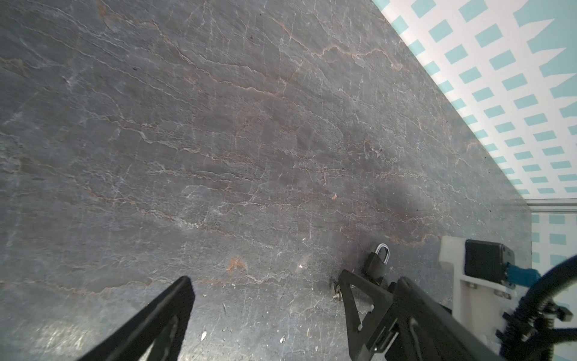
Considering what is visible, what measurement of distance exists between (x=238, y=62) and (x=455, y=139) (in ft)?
1.554

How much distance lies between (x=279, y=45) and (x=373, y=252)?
0.287 meters

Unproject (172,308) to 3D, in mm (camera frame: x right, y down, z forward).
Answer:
(-49, 51, 83)

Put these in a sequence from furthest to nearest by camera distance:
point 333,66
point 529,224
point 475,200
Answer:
point 529,224
point 475,200
point 333,66

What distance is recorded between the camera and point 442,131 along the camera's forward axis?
1.374ft

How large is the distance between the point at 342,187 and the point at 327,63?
0.544 feet

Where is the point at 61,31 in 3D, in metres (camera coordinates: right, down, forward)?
(-0.180, -0.104, 0.157)

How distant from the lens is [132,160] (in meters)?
0.168

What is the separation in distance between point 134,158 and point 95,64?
0.254ft

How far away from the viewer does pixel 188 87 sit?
0.642ft

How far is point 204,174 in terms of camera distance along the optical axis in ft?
0.633

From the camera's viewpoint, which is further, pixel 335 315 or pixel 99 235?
pixel 335 315

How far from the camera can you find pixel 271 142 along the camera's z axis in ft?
0.757

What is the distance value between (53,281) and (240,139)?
169 millimetres

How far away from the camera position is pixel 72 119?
15.3 centimetres

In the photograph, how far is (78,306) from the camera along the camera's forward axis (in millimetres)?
143

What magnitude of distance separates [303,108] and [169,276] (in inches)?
8.55

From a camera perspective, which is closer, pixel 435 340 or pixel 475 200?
pixel 435 340

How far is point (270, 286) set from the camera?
0.210 m

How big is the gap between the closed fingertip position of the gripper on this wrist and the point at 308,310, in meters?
0.162

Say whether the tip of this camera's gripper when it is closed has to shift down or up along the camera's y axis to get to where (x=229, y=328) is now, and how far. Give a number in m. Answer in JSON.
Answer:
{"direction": "down", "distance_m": 0.083}

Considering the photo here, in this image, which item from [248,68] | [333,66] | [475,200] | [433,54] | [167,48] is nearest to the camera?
[167,48]

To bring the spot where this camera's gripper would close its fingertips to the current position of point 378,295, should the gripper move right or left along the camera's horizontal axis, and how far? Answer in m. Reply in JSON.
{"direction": "right", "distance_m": 0.081}

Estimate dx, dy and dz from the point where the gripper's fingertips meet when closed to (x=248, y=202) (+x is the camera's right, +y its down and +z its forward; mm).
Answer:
(-45, -23, 115)

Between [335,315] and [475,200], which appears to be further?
[475,200]

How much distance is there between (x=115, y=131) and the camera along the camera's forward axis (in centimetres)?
16.5

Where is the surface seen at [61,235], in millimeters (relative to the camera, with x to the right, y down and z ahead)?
(-165, 41, 144)
